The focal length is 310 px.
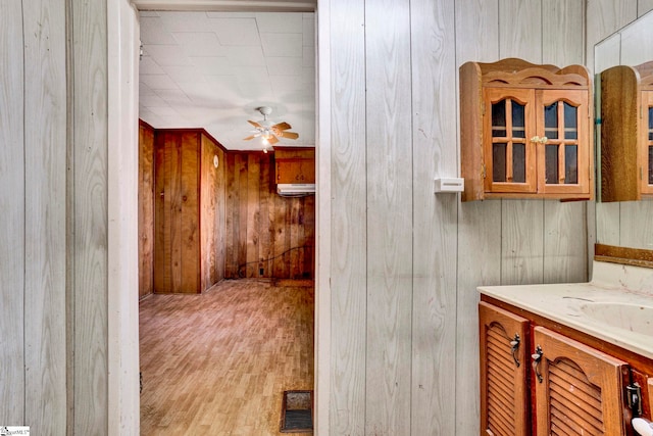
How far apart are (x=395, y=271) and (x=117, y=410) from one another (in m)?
1.38

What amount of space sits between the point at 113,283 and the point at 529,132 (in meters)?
1.94

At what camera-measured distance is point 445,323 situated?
146 cm

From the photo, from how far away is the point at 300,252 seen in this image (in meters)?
6.25

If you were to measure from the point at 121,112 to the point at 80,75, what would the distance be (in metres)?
0.24

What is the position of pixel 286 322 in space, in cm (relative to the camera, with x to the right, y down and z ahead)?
(-46, 120, 357)

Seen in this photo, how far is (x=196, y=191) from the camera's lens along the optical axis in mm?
4816

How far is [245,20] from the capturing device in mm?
2039

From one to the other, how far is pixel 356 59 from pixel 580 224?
4.45ft

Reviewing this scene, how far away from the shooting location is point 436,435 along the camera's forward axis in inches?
56.6

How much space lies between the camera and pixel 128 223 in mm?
1413

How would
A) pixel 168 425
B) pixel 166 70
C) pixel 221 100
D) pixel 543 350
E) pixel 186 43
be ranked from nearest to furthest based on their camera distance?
1. pixel 543 350
2. pixel 168 425
3. pixel 186 43
4. pixel 166 70
5. pixel 221 100

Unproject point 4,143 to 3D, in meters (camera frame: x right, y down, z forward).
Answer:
(-1.11, -0.26, 1.07)

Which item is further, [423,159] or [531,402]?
[423,159]

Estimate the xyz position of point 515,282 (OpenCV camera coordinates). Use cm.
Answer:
(91, 31, 150)

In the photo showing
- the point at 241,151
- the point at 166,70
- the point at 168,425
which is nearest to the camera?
the point at 168,425

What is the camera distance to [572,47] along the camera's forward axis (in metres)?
1.52

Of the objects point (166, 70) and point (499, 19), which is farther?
point (166, 70)

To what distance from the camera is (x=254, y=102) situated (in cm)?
352

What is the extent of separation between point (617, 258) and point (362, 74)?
1.41m

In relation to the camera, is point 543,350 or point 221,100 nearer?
point 543,350

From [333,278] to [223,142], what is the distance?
4.77 m

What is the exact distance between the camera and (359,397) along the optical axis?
1405 millimetres
